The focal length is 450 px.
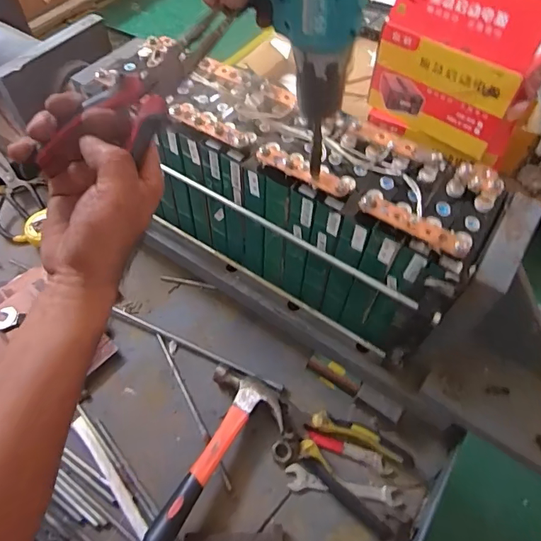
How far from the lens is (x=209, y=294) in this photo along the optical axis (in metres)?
0.74

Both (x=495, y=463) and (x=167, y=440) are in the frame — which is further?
(x=495, y=463)

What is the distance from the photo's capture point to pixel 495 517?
1245 mm

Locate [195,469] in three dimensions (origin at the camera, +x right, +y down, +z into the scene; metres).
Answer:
(-0.095, 0.243, 0.567)

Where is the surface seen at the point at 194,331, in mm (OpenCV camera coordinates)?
(-121, 93, 700)

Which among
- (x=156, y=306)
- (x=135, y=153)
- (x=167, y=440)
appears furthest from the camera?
(x=156, y=306)

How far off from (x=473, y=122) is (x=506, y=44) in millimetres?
185

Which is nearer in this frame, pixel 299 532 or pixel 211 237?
pixel 299 532

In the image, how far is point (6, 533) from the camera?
0.29 metres

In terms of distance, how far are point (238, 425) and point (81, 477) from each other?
216 mm

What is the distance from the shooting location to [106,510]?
1.883 ft

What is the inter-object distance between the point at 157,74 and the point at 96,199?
10.3cm

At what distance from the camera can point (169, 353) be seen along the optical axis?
0.68 meters

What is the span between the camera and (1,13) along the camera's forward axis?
761 mm

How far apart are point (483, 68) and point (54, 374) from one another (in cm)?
106.6

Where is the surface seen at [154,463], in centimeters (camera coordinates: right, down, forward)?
(-15.4, 25.0, 59.8)

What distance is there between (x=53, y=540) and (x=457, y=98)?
1164 millimetres

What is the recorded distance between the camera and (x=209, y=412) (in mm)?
636

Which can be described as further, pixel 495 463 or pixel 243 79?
pixel 495 463

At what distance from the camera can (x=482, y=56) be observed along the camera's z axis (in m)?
1.01

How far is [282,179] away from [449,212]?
6.73 inches

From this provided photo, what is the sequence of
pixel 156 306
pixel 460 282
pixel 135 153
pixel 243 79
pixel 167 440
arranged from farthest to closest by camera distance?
1. pixel 156 306
2. pixel 167 440
3. pixel 243 79
4. pixel 460 282
5. pixel 135 153

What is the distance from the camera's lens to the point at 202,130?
0.50 m
